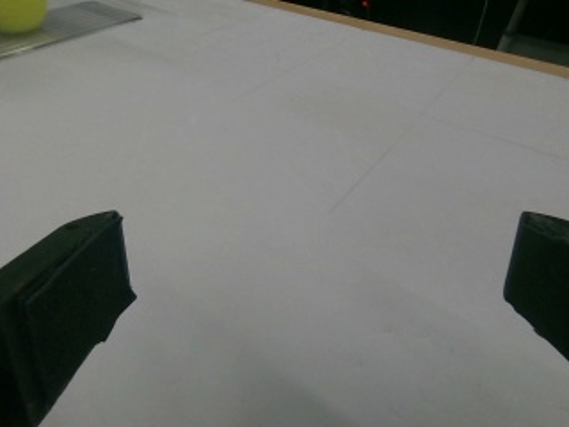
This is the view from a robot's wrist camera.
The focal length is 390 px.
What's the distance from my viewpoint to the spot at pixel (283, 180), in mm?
216 millimeters
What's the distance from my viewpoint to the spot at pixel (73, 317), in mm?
68 millimeters
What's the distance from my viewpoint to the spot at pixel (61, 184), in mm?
206 millimeters
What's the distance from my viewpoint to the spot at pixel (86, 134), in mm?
244 millimeters
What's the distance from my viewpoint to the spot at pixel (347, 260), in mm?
174 millimeters
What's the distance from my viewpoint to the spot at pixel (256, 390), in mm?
130 millimeters
